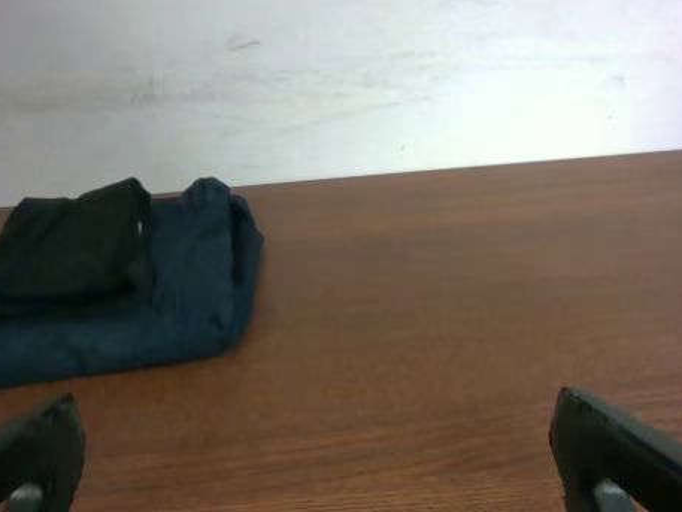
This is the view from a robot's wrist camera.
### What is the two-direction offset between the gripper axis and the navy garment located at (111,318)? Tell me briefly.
It's 15 centimeters to the left and 12 centimeters down.

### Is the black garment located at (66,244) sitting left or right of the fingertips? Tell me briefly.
Left, that's it.

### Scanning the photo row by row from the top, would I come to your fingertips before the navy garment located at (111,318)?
No.

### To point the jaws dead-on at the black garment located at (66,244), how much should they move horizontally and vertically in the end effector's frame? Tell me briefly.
Move 21 centimeters to the left and 10 centimeters down.

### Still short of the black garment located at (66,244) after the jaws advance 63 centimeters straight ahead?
No.

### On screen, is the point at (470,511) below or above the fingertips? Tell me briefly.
In the picture, the point at (470,511) is below the fingertips.

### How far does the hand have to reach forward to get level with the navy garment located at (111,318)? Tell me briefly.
Still 21 centimeters.

